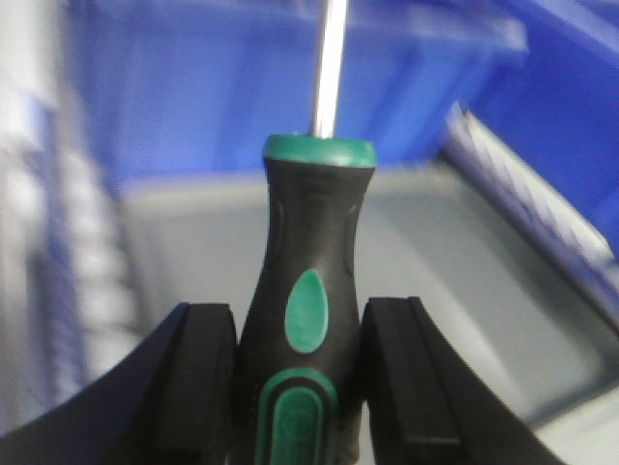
Along the viewing direction, how far away is the handle at <314, 243>? (in centimetres)
10.1
For my depth test, please say which of pixel <406, 449> and pixel <144, 283> is the farther object.
pixel <144, 283>
How far back from the lens is the tray at <185, 243>? (in centimetres)
31.9
depth from camera for pixel <238, 362>
(in centimetres)
9.9
Report the depth value at pixel <313, 422>. (in centimetres)
9.6
Compared with pixel <480, 224>, is pixel <456, 426> farther from the camera? True or false?
false
